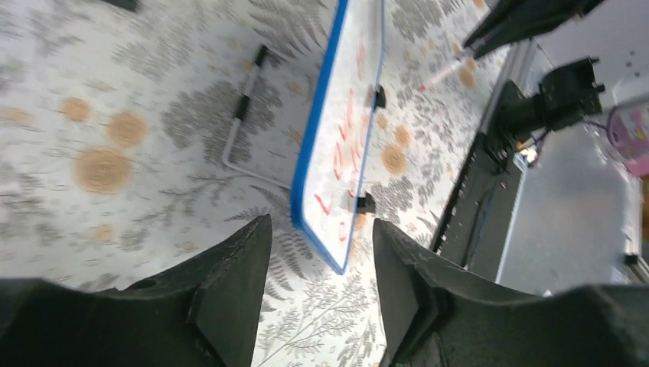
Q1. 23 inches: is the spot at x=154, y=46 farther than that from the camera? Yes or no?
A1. no

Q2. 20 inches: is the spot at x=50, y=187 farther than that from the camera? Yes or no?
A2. no

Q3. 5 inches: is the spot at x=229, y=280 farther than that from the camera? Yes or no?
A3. no

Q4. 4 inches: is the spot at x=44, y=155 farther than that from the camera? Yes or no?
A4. yes

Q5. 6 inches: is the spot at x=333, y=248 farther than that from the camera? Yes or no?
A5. yes

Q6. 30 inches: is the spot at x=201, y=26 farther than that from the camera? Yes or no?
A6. no

